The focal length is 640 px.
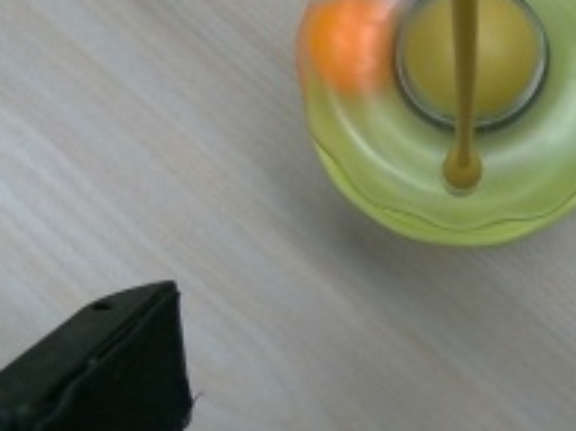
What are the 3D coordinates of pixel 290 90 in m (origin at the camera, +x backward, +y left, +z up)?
(-0.214, -0.002, 0.040)

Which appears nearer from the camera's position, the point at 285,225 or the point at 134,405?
the point at 134,405

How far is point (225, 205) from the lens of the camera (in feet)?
0.71

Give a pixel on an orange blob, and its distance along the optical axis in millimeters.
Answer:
(347, 39), 156 millimeters

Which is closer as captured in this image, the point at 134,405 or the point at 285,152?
the point at 134,405

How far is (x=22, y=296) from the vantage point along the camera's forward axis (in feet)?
0.73

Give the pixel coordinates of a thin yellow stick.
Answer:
(462, 48)

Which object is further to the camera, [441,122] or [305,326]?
[305,326]

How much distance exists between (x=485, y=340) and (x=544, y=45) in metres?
0.10

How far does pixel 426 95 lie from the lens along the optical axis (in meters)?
0.15

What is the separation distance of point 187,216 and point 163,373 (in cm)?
13.0

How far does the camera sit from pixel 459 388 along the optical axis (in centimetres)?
20.3

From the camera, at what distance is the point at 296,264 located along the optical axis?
0.694 ft

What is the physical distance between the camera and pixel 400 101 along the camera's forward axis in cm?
15.3

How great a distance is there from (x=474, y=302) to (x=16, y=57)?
0.17 metres

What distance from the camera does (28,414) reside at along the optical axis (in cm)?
6.6

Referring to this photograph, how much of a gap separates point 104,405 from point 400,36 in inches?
4.33

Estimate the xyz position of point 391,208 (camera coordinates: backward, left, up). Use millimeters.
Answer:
(-155, -25, 2)

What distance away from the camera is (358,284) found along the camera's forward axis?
20.8cm
